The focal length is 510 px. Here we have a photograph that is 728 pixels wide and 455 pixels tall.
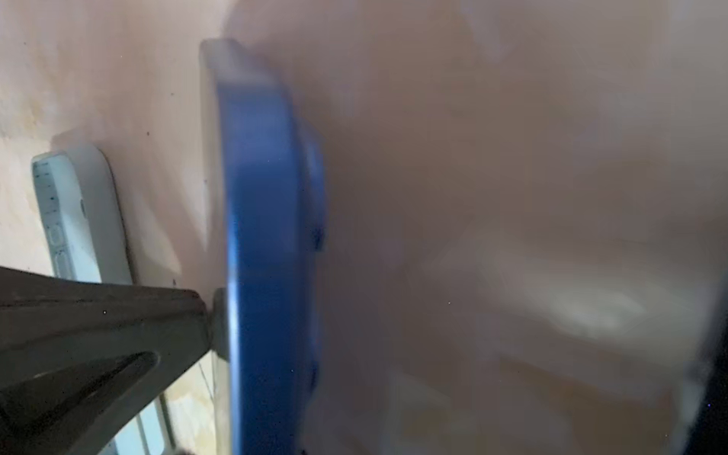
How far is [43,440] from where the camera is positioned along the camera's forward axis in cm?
12.4

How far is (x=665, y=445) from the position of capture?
0.239 ft

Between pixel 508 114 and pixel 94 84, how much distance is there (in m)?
0.14

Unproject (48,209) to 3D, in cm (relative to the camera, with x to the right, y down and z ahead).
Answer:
(-14.2, -0.7, 20.5)

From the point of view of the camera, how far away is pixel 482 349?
0.09 meters

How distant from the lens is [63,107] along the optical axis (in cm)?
18.1

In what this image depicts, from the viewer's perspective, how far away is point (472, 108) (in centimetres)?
7.5

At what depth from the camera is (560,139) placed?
7.0 cm

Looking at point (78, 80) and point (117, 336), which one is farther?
point (78, 80)

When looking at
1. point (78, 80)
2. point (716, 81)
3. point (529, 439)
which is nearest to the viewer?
point (716, 81)

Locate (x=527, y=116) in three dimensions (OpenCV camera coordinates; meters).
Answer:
(0.020, -0.014, 0.071)

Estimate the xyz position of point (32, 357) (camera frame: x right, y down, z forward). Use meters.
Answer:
(-0.076, 0.028, 0.105)

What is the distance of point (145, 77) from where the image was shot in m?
0.13

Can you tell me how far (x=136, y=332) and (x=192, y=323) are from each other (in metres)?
0.01

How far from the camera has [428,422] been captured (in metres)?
0.10

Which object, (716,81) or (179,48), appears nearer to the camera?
(716,81)

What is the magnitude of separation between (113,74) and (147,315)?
0.07m

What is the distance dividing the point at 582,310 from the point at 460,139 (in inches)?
1.00

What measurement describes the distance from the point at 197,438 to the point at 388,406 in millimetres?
97

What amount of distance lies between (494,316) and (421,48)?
3.8 centimetres

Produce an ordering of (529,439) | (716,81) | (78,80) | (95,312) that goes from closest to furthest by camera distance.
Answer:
(716,81)
(529,439)
(95,312)
(78,80)

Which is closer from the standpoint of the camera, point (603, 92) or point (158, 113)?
point (603, 92)

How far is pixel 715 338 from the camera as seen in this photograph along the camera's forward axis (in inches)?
2.62
